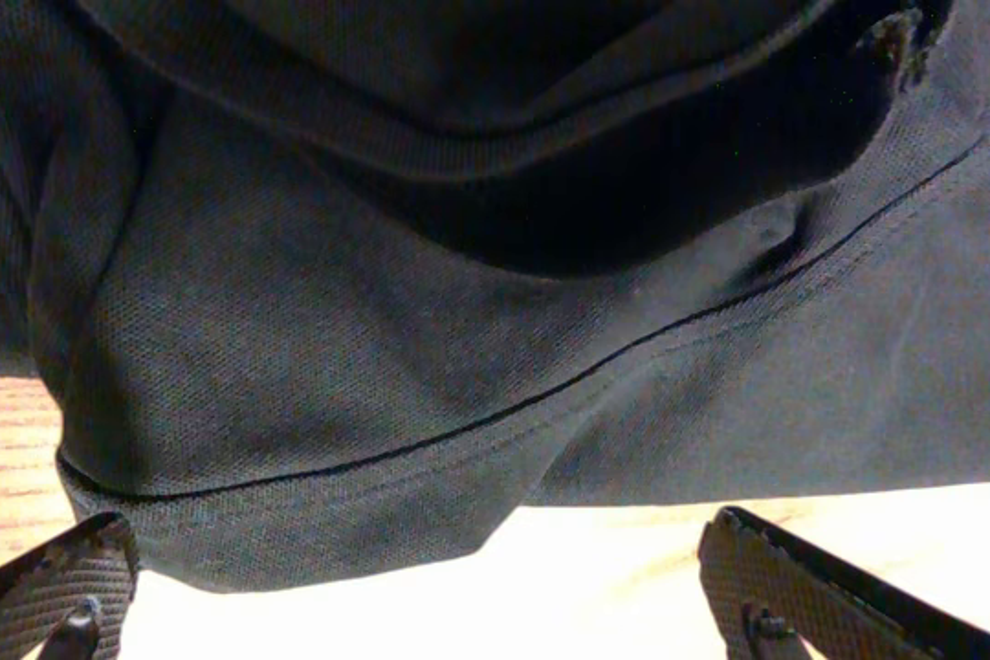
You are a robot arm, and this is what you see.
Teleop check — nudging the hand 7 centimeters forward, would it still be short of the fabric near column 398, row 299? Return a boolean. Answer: False
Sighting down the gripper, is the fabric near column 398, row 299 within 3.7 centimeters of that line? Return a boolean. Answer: True
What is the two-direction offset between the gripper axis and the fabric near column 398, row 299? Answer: 0.4 centimeters to the left, 2.1 centimeters up
